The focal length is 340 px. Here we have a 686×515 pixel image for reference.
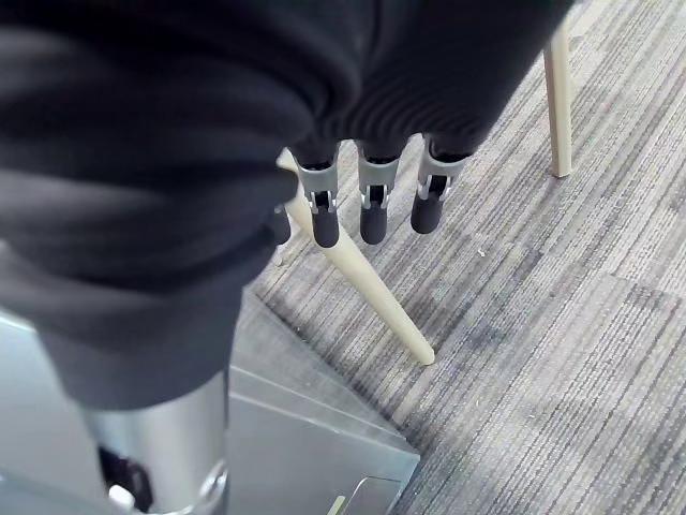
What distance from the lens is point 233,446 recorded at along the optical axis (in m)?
0.20

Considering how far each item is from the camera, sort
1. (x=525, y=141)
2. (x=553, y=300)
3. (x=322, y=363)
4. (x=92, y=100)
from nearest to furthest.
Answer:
(x=92, y=100) → (x=553, y=300) → (x=322, y=363) → (x=525, y=141)

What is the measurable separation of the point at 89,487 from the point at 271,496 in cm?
11.7

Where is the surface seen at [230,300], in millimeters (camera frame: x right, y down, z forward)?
(-18, 5, 64)

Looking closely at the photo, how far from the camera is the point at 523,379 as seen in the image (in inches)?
14.83

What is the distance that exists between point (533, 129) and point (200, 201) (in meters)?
0.65

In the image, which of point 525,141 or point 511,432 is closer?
point 511,432

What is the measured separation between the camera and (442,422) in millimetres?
397

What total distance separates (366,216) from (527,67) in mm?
109

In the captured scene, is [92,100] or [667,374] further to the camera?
[667,374]

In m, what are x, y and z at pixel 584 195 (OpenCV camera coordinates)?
(0.342, -0.103, 0.447)

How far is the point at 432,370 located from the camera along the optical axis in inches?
17.00

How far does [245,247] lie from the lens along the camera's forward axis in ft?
0.20

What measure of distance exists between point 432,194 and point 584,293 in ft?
1.15

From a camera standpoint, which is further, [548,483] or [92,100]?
[548,483]

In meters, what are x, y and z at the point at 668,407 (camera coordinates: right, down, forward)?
(0.316, 0.123, 0.306)

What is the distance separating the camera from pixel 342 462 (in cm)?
27.0

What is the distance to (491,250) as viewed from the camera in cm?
47.4

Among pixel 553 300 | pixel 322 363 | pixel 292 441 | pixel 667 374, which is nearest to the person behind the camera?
pixel 292 441

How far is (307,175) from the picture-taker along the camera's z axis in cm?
13.7

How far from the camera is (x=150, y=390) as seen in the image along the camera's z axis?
0.06 metres

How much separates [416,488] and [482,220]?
370 millimetres

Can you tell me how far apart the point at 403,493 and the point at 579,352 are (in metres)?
0.25
